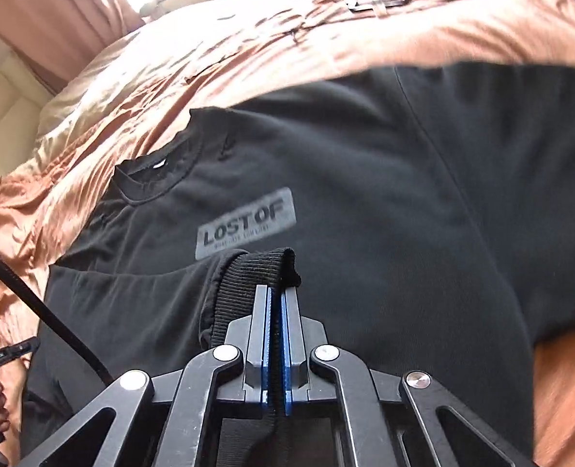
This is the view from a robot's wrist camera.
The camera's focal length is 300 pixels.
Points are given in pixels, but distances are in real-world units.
Q: Quick check: how far is pixel column 350, row 271 from pixel column 398, row 280? Round it.
A: Around 3 cm
Q: Where along the depth axis is pixel column 164, row 31, counting from the camera? Round it.
A: Around 85 cm
Q: Could you work out the distance between pixel column 225, row 71 and pixel column 476, row 305? Round it.
A: Around 48 cm
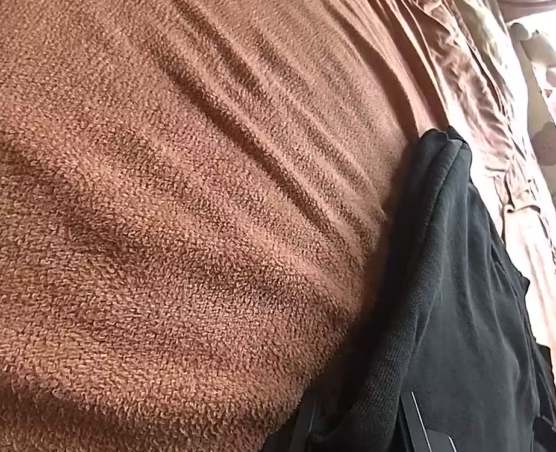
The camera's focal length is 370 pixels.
Q: Quick check: how far is pixel column 207, row 20 from pixel column 532, row 21? Round it.
A: Around 180 cm
Q: Where along the depth axis is pixel column 391, row 201, counting from the camera? Round it.
A: Around 20 cm
Q: Could you work out the distance between pixel column 204, row 9 and pixel column 276, row 328? Round it.
A: Around 13 cm
